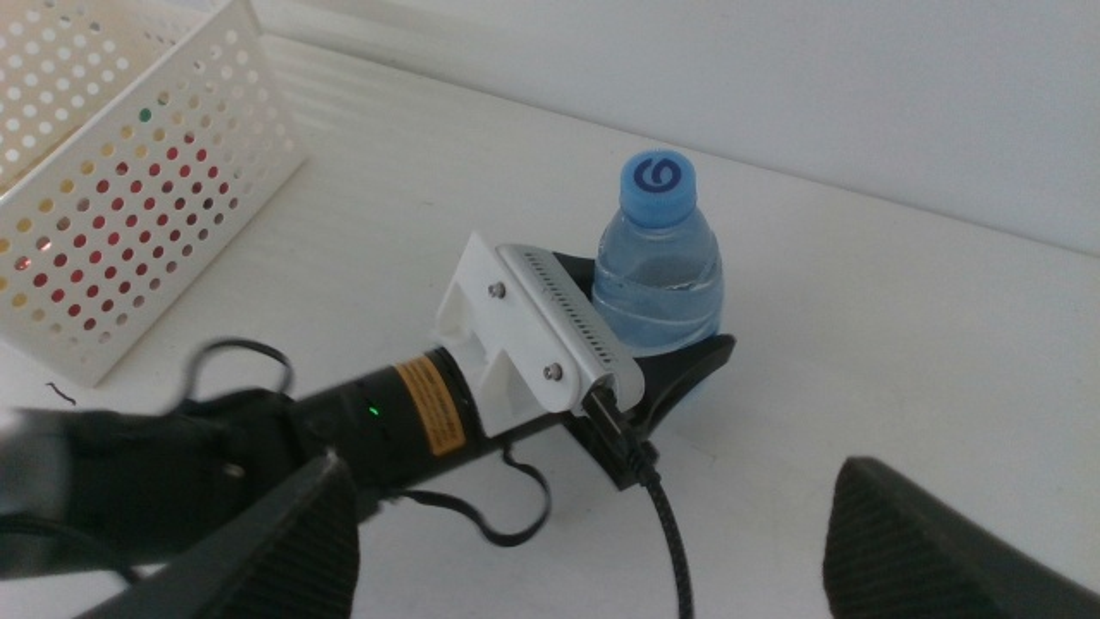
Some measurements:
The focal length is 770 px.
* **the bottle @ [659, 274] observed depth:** 34.3 cm
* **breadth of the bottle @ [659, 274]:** 5.5 cm
